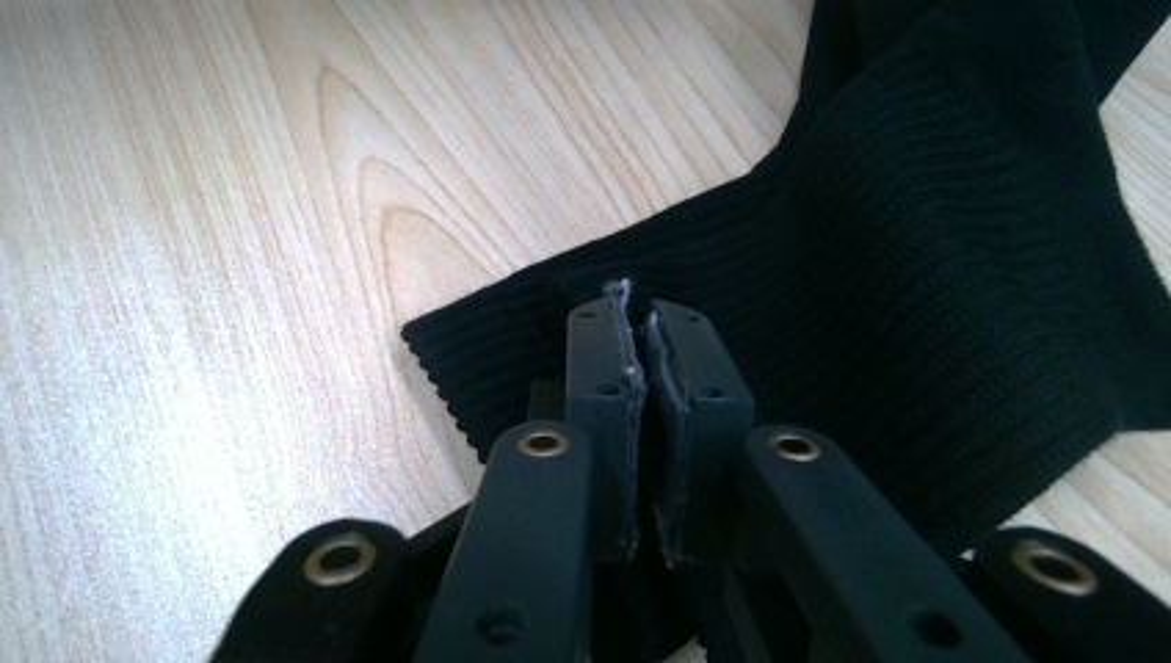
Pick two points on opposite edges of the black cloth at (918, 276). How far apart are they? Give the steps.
True size ≈ 13.6 cm
Endpoints: (512, 276), (1155, 276)
Size in the image = 1155 − 512 = 643 px
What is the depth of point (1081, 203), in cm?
13.2
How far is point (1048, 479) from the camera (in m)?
0.095
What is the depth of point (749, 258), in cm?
12.5
